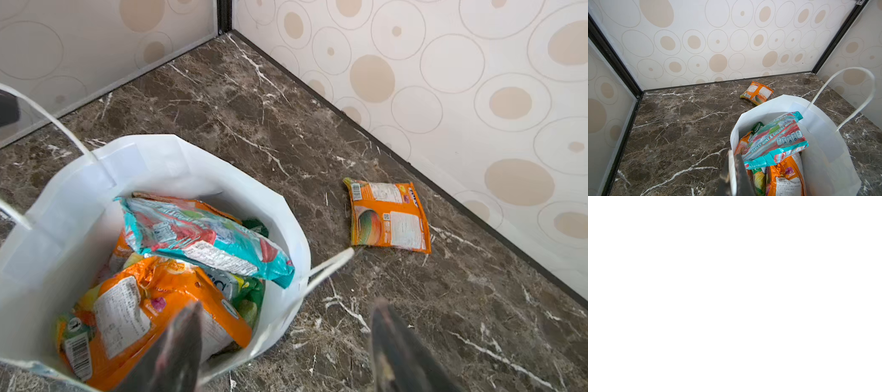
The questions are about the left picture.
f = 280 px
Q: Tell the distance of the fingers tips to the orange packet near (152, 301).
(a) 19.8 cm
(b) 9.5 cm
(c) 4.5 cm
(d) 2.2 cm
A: a
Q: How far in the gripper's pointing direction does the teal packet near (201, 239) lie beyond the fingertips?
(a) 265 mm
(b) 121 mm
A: b
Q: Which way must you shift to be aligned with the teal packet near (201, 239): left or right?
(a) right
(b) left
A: b
